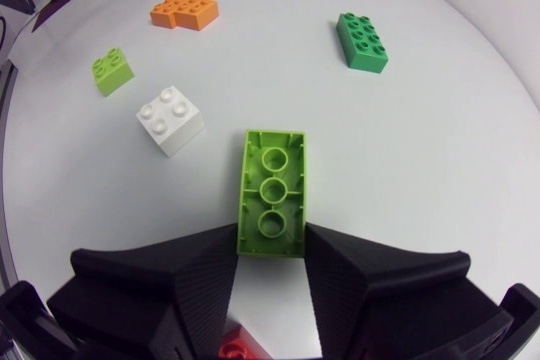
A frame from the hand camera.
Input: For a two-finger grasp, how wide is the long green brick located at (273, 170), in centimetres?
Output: 3.1 centimetres
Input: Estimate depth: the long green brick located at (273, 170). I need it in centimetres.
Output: 10.9 centimetres
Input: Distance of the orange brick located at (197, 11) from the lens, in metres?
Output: 0.163 metres
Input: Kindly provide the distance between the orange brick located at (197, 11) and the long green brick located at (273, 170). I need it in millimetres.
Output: 169 millimetres
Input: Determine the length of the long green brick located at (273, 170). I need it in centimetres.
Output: 6.3 centimetres
